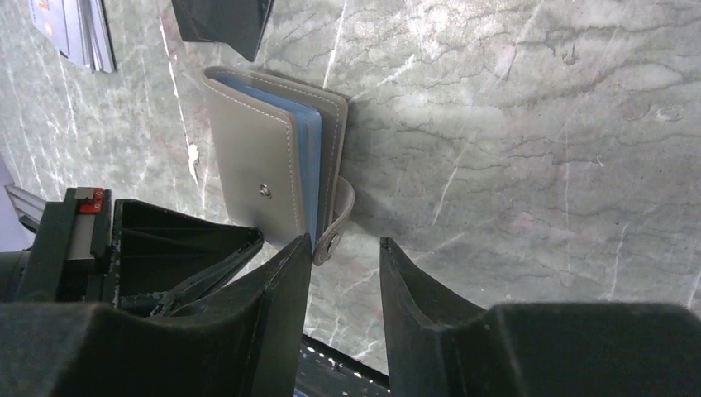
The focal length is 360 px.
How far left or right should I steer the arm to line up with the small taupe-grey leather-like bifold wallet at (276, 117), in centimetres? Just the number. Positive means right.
-3.0
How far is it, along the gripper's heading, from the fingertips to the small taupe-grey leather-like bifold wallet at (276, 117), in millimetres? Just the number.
47
